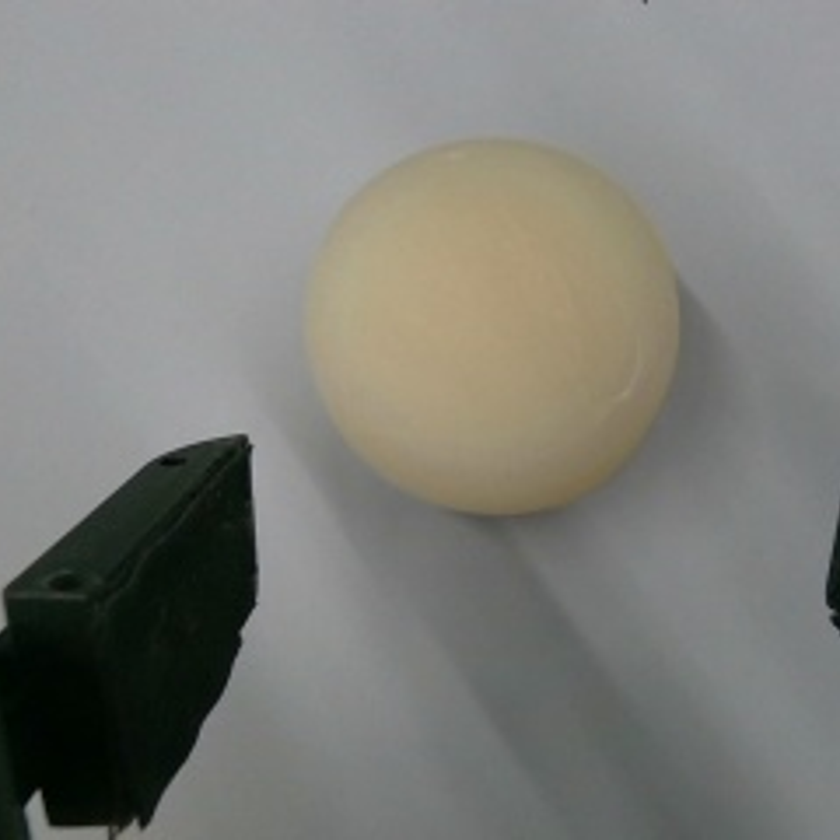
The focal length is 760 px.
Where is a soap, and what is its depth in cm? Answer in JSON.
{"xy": [495, 327], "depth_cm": 12.3}
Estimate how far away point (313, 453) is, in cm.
15.4
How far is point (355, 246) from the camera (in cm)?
13.0
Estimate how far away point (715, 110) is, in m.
0.17
